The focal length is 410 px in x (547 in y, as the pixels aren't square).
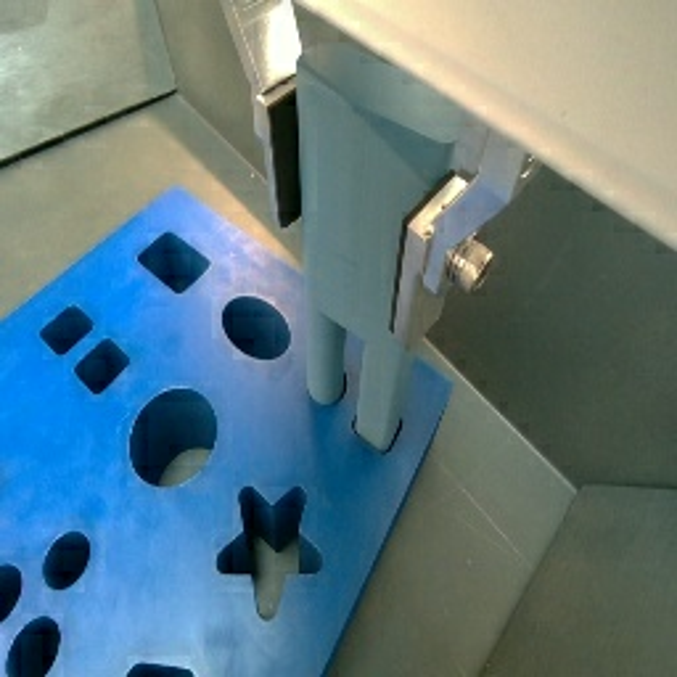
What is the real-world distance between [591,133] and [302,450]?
0.170 meters

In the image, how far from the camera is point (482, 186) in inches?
3.84

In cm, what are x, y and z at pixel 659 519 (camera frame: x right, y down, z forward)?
(17.2, 7.1, 21.4)

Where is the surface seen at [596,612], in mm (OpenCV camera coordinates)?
(128, 100, 198)

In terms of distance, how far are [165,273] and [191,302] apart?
60 millimetres

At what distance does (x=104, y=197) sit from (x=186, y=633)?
0.315m

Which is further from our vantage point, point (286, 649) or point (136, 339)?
point (136, 339)

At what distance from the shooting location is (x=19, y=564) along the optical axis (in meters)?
0.176

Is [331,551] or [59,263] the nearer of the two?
[331,551]

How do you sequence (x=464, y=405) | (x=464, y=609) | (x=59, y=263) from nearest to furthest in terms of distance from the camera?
(x=464, y=609), (x=464, y=405), (x=59, y=263)

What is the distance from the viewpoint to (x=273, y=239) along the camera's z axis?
358mm

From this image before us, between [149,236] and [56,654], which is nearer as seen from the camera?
[56,654]

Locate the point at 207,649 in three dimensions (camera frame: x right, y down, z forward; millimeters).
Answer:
(-50, 94, 165)

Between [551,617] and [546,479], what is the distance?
72 millimetres

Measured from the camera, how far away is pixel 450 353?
301 mm

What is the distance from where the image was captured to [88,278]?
258mm

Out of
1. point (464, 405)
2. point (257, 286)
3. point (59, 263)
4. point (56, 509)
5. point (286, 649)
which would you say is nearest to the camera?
point (286, 649)

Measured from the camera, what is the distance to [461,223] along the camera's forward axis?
107 millimetres

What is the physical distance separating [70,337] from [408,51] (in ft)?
0.824

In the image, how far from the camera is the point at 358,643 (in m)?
0.213

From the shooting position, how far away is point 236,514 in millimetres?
192

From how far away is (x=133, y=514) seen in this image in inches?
7.45

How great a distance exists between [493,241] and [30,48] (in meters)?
0.448
